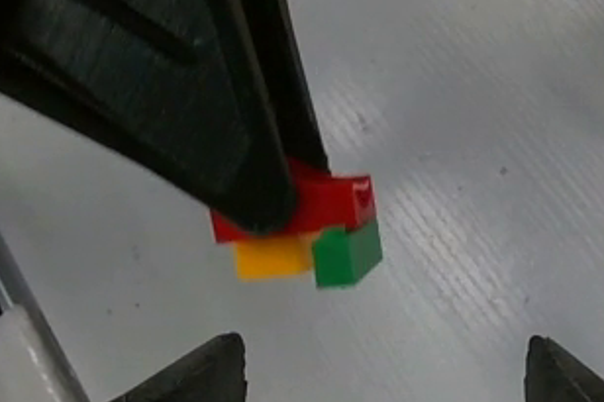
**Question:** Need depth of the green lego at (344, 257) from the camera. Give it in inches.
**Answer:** Roughly 6.2 in.

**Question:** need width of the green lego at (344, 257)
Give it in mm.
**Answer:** Roughly 11 mm.

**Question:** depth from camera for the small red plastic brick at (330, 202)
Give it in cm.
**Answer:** Roughly 15.9 cm.

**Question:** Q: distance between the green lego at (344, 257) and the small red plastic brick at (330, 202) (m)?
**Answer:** Roughly 0.012 m.

